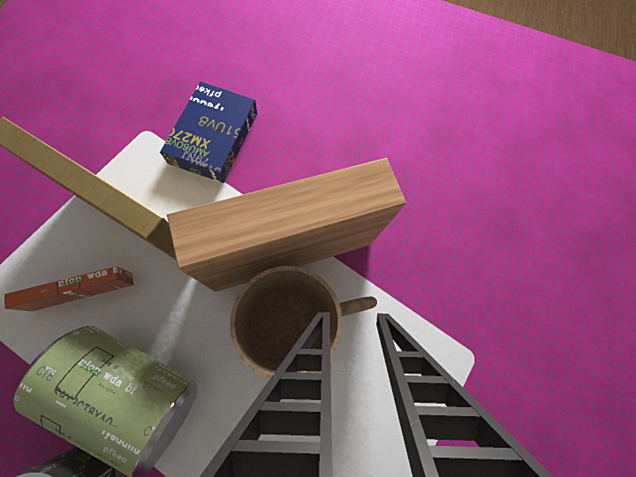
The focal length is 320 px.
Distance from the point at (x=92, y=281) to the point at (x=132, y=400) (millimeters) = 120
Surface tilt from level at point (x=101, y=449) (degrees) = 36
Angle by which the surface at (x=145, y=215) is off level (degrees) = 0
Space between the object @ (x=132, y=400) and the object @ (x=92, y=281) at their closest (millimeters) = 36
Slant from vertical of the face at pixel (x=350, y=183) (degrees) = 90
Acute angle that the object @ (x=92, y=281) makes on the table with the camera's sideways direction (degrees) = 17
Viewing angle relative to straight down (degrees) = 18
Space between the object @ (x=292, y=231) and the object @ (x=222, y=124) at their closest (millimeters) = 76
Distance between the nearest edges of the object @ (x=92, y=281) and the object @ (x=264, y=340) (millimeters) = 119
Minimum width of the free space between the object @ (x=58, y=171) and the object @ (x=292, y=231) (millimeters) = 4
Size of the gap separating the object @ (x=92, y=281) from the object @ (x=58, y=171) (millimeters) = 34
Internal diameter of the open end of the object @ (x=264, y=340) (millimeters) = 78
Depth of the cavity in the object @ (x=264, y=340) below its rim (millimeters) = 80
